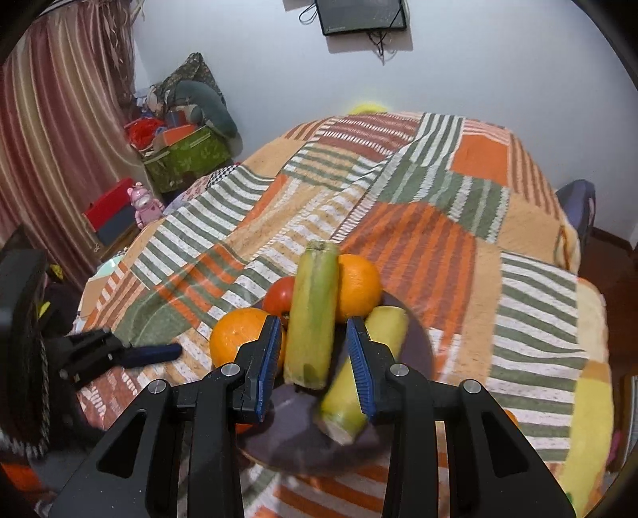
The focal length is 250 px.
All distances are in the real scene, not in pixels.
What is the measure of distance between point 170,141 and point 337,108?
3.108 feet

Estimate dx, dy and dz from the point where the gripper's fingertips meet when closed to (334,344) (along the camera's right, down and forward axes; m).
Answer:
(0.019, 0.035, 0.081)

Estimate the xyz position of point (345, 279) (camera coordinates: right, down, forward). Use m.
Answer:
(0.028, 0.013, 0.206)

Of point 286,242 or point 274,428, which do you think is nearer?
point 274,428

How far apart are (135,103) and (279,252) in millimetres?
2005

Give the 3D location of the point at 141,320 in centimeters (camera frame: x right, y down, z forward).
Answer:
(-22.2, 7.4, 26.1)

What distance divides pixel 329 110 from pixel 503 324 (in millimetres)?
1298

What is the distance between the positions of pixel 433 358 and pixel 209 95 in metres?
1.638

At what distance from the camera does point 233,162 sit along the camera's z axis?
161.9 centimetres

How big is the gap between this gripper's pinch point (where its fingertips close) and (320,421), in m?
0.073

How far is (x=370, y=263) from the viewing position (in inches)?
8.33

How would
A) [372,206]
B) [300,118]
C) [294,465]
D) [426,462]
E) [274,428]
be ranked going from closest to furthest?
1. [426,462]
2. [294,465]
3. [274,428]
4. [372,206]
5. [300,118]

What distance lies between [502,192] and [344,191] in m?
0.258

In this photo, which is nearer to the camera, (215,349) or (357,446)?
(357,446)

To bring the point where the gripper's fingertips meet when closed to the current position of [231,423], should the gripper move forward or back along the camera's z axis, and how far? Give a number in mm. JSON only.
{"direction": "back", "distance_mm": 71}

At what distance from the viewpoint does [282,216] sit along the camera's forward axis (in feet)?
1.207

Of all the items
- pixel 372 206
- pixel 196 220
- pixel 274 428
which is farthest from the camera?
pixel 196 220

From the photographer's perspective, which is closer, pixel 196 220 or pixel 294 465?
pixel 294 465

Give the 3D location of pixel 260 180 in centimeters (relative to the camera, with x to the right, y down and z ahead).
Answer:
(-9.6, -15.9, 44.1)

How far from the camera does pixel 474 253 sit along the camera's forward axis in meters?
0.248

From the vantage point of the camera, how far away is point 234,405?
0.064 meters

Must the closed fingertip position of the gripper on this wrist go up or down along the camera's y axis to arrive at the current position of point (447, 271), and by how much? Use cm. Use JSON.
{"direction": "up", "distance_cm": 2.8}

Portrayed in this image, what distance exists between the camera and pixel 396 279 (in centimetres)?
24.8

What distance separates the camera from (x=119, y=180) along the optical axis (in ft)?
4.027

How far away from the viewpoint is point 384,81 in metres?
0.904

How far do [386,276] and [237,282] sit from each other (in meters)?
0.168

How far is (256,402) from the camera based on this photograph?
6.6 centimetres
